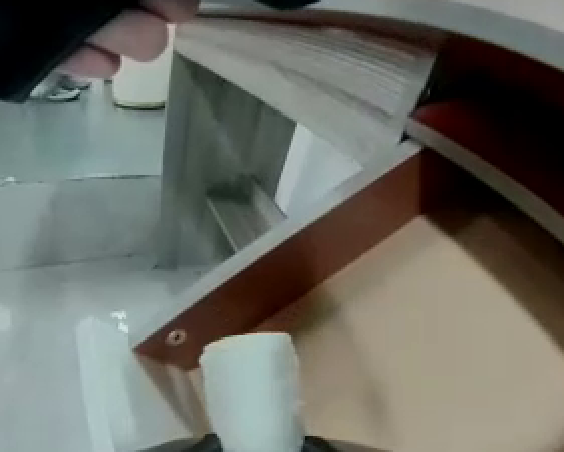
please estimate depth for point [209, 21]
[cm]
41.6
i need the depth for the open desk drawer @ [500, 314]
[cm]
14.4
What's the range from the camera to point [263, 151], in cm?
85.1
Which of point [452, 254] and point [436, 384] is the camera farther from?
point [452, 254]
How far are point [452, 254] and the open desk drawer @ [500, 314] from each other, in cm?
4.6
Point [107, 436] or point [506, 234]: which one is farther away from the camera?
point [506, 234]
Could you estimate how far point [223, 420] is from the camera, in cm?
9.1
